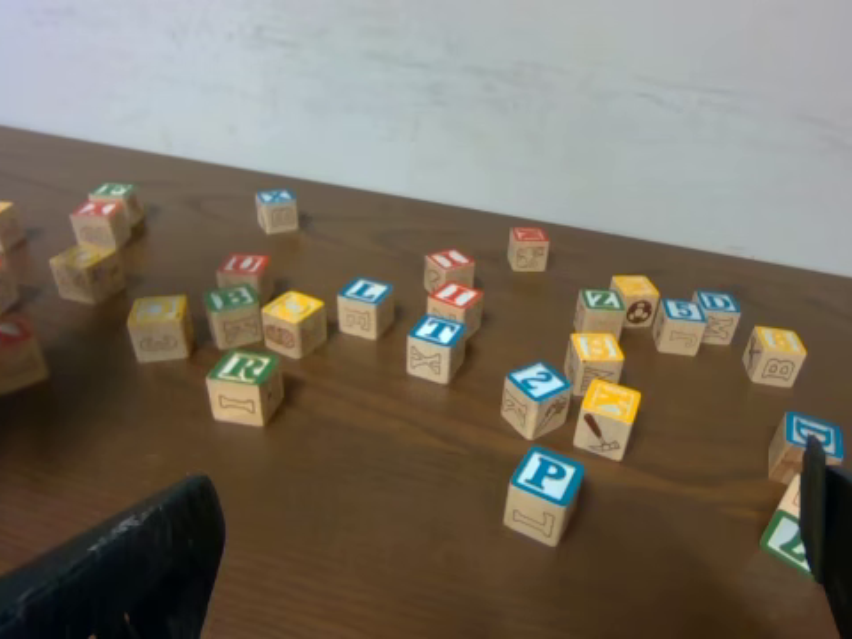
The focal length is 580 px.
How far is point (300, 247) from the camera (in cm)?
51.4
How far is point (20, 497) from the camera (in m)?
0.27
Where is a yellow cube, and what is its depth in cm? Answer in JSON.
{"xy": [293, 316], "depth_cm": 37.1}
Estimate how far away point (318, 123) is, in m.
0.62
